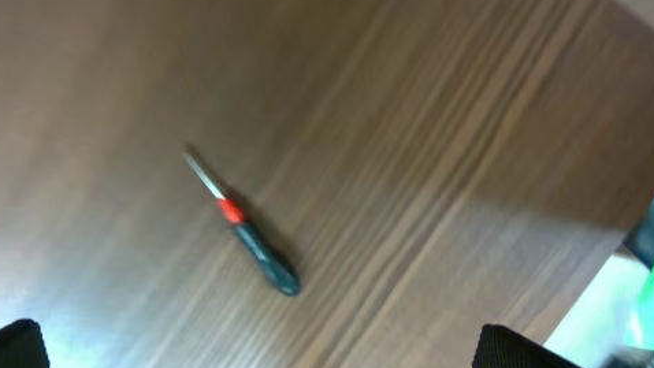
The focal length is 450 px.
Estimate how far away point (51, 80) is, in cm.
34.3
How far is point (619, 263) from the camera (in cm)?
40.2
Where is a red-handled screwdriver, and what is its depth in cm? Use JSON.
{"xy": [282, 278], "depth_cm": 35.4}
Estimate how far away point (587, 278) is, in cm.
38.2
